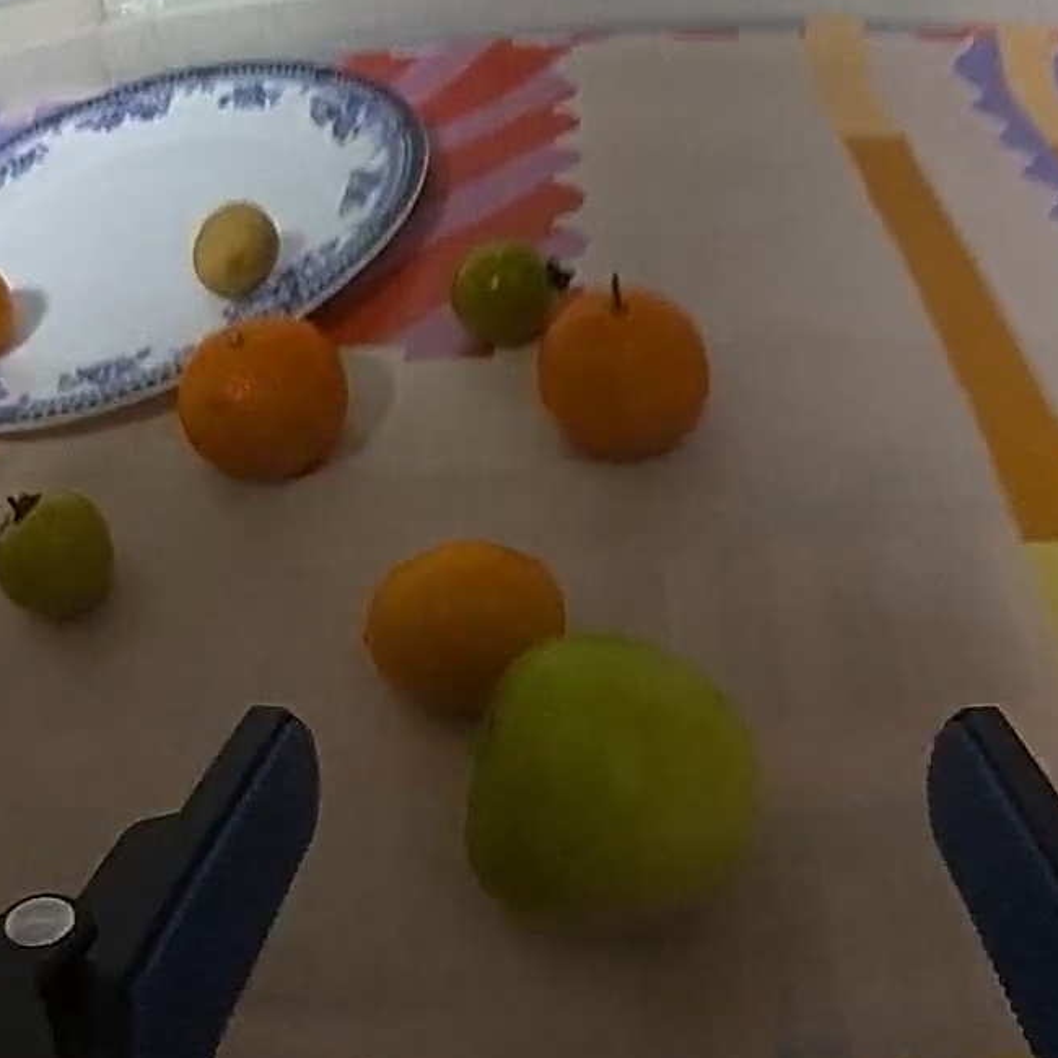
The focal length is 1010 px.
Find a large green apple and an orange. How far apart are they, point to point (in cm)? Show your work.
Large green apple: at (612, 765), depth ≈ 13.5 cm
Orange: at (261, 399), depth ≈ 21.4 cm
Offset in the image plane ≈ 9.6 cm
Depth offset = 21.4 - 13.5 = 7.9 cm
Total distance = √(offset in the image plane² + depth offset²) = √(9.6² + 7.9²) = 12.4 cm
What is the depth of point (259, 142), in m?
0.349
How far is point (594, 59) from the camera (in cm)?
38.3
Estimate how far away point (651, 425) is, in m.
0.223
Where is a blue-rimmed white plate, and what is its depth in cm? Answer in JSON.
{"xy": [88, 207], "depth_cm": 32.6}
